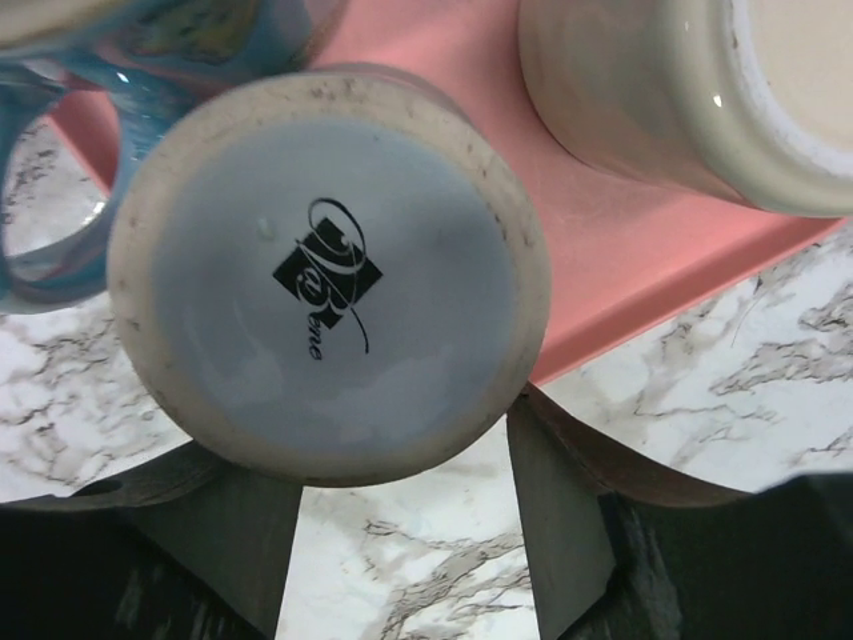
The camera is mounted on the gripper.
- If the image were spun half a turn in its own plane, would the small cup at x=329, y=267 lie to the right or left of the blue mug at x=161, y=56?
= left
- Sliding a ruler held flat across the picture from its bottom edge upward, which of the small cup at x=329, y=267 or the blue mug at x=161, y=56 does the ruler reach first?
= the small cup
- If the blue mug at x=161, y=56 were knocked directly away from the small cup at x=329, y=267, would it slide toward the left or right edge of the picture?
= left
